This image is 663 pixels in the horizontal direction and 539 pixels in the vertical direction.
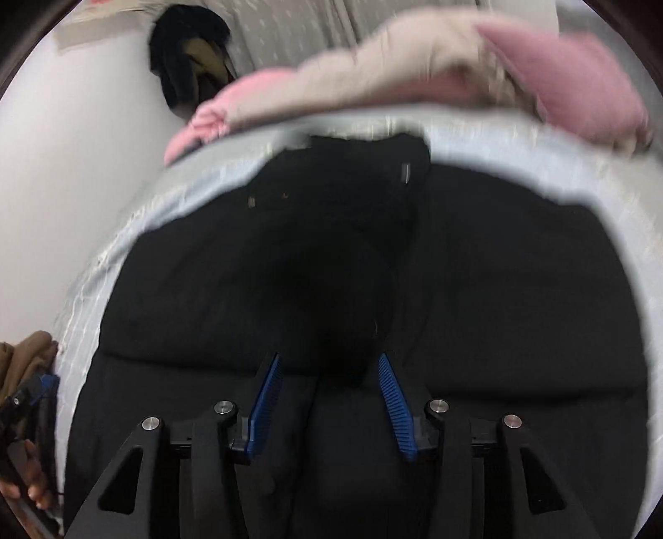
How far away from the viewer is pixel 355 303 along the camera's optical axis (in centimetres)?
15.9

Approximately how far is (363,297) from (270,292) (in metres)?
0.064

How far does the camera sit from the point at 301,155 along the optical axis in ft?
1.007

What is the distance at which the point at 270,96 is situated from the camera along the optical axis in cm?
59.3

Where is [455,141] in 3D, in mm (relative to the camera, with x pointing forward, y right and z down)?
(346, 198, -211)

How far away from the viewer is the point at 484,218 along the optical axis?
0.191 meters

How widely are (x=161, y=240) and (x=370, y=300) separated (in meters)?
0.274

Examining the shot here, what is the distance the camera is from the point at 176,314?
186 millimetres

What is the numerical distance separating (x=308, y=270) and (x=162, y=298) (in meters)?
0.147

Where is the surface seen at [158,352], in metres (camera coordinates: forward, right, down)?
(0.174, -0.146, 0.066)

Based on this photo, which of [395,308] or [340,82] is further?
[340,82]

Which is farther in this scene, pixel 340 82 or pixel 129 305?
pixel 340 82

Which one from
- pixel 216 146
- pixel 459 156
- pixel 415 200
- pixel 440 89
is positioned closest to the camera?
pixel 415 200

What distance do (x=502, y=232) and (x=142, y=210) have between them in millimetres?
644

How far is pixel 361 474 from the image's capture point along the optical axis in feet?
0.342

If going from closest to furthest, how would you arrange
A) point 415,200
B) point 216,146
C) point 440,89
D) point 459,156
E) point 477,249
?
point 477,249, point 415,200, point 459,156, point 440,89, point 216,146

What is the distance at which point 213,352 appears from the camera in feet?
0.529

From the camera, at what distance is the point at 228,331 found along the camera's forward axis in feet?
0.534

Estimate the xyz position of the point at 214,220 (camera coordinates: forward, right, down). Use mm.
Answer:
(264, -129, -56)

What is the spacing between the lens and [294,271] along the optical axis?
18.3cm

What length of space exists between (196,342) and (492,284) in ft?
0.708

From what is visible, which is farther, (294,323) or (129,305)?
(129,305)

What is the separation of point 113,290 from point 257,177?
24.2cm
